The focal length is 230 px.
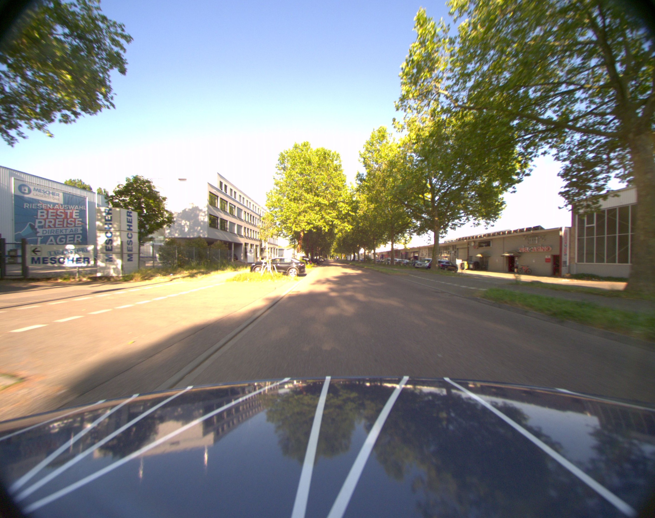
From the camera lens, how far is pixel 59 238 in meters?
34.1

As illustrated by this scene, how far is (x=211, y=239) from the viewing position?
3737cm

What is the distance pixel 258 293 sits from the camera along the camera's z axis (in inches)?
438

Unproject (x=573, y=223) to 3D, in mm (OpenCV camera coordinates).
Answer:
(24866, -3856, 23369)

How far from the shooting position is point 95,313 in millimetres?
6790

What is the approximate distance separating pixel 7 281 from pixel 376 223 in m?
38.9

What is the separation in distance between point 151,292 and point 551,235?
121 feet

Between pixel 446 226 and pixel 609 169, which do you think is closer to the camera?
pixel 609 169

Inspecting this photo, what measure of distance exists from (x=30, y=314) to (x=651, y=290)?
17878mm

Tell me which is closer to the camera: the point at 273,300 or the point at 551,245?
the point at 273,300

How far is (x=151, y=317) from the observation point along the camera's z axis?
638cm

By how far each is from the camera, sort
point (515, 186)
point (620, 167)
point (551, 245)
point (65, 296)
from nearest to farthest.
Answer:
point (65, 296) < point (620, 167) < point (515, 186) < point (551, 245)

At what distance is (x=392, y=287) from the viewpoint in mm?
10463

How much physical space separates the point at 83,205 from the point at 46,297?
136 ft

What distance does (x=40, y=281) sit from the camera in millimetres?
13386

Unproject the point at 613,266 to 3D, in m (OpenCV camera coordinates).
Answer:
(25.05, 0.42, 20.26)

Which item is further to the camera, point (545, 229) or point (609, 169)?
point (545, 229)

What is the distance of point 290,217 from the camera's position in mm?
25976

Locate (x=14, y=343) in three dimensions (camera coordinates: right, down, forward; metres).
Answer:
(-6.02, 1.57, 4.41)

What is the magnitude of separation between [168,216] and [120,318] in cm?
1342

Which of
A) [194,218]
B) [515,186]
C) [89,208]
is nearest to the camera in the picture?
[515,186]

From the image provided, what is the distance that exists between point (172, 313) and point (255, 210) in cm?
5450

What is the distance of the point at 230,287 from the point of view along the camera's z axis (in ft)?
41.8
